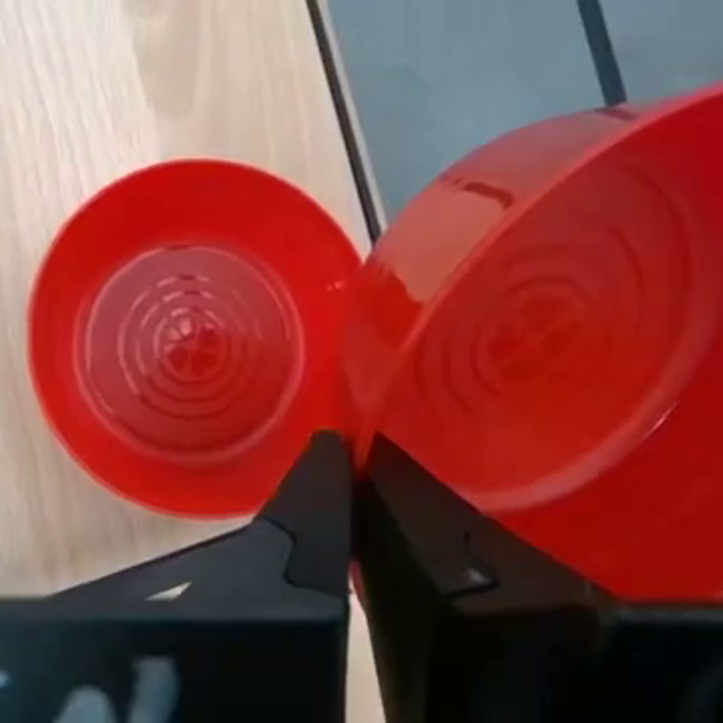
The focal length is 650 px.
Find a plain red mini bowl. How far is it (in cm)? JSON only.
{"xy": [199, 268], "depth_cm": 23.9}
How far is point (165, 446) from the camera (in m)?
0.230
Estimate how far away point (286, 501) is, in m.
0.077
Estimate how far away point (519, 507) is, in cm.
17.1
